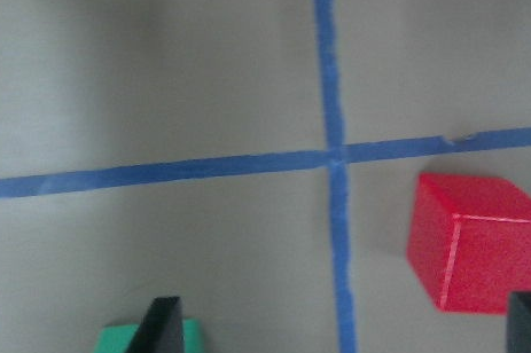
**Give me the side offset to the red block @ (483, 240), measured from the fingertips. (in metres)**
Centering the tool tip on the red block @ (483, 240) calls for a sideways translation of 0.074 m to the right.

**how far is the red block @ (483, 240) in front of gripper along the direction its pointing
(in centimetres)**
The forward offset of the red block @ (483, 240) from the gripper's fingertips along the gripper's axis is 8.9 cm.

